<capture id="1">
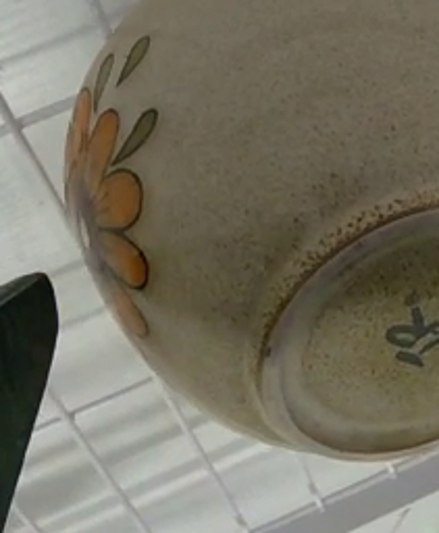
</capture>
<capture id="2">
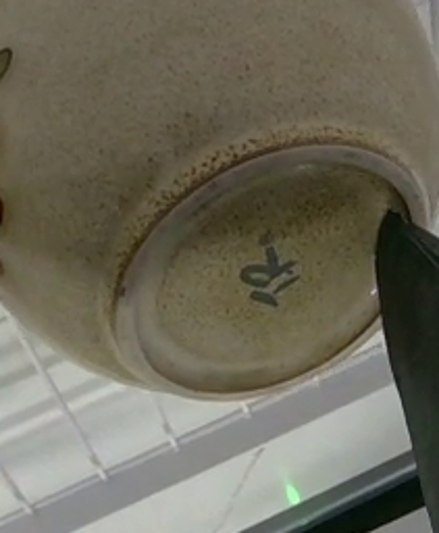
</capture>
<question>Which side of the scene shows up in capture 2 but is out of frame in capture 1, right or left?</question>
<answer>right</answer>
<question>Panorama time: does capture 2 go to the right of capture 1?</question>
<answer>yes</answer>
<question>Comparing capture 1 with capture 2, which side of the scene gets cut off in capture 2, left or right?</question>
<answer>left</answer>
